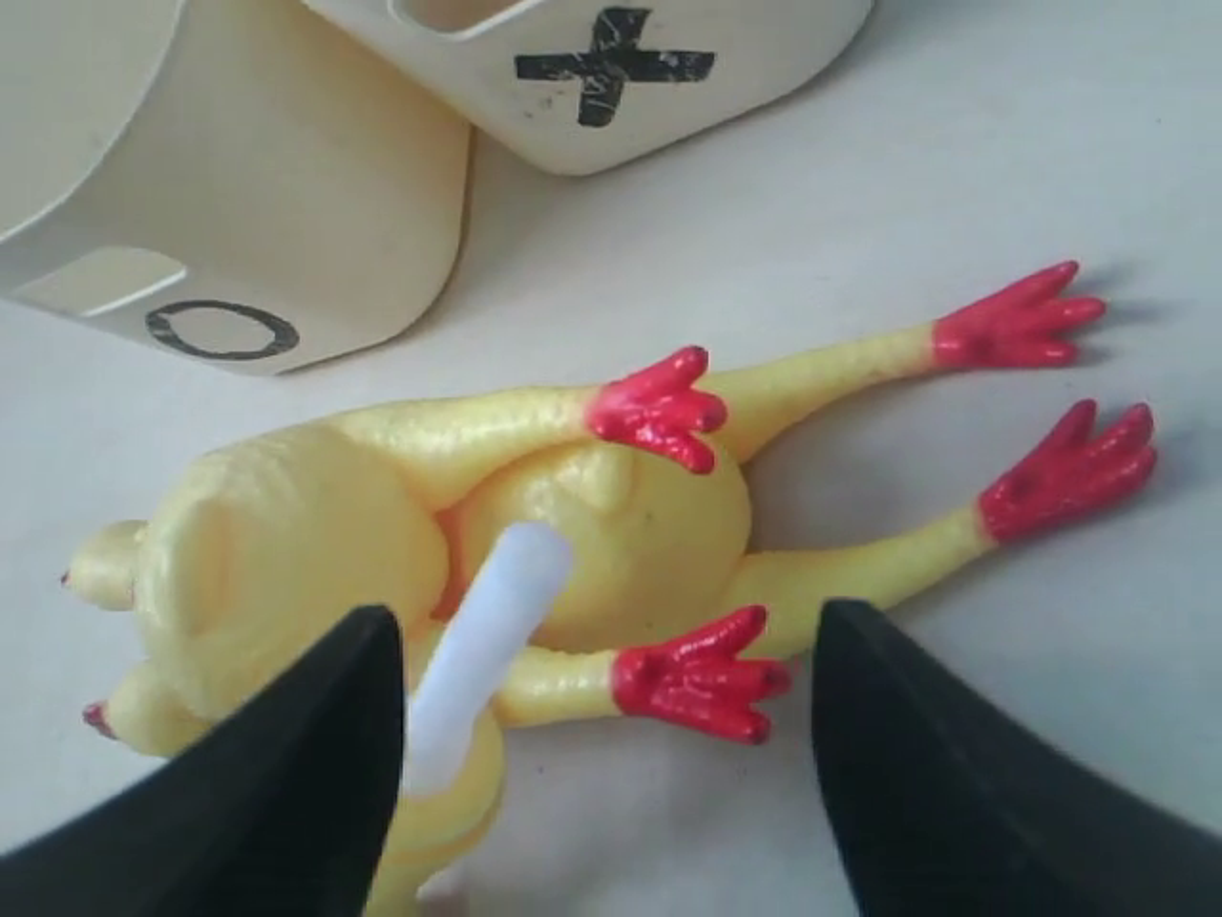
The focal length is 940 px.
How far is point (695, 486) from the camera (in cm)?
24.3
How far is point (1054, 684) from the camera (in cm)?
22.8
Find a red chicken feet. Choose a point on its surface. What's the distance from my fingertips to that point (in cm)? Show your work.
Where the fingertips would meet: pixel (603, 670), depth ≈ 12.0 cm
Red chicken feet: pixel (690, 682), depth ≈ 18.8 cm
Ahead = object depth - fingertip depth = 18.8 - 12.0 = 6.8 cm
Right of the fingertips ≈ 1.7 cm
Down from the fingertips ≈ 2.0 cm
Straight-line distance = √(ahead² + right² + down²) = √(6.8² + 1.7² + 2.0²) = 7.3 cm
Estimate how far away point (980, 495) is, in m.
0.239
